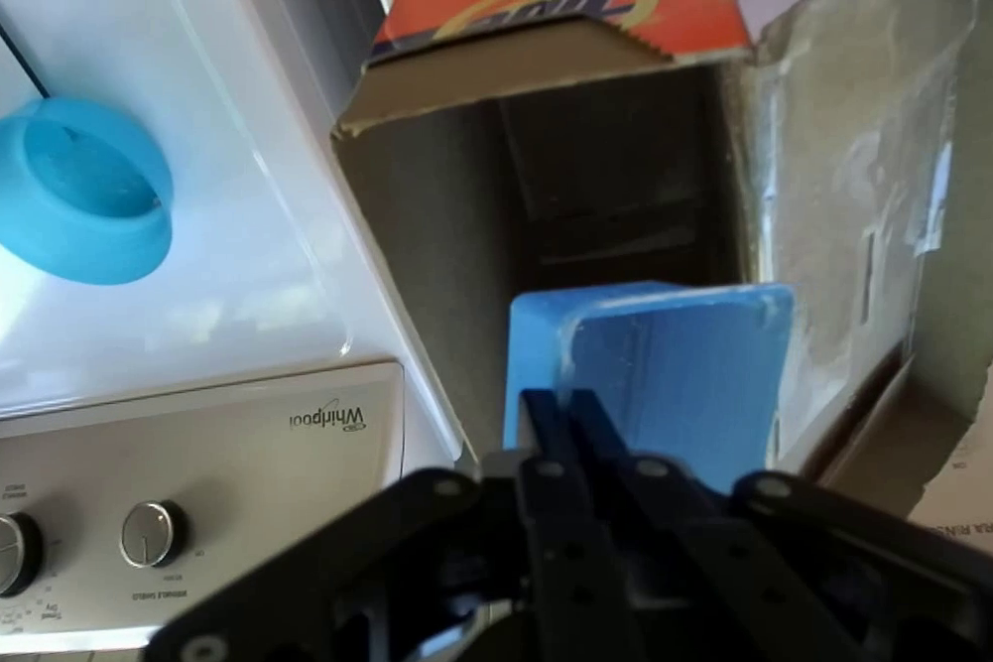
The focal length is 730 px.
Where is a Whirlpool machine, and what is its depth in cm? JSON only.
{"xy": [180, 427], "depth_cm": 60.1}
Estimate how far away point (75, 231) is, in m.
0.481
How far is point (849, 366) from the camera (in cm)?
27.0
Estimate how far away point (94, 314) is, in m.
0.567
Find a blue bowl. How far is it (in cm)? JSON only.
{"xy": [68, 239], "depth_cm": 47.7}
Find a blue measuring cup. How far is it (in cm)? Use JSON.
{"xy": [680, 366], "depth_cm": 18.4}
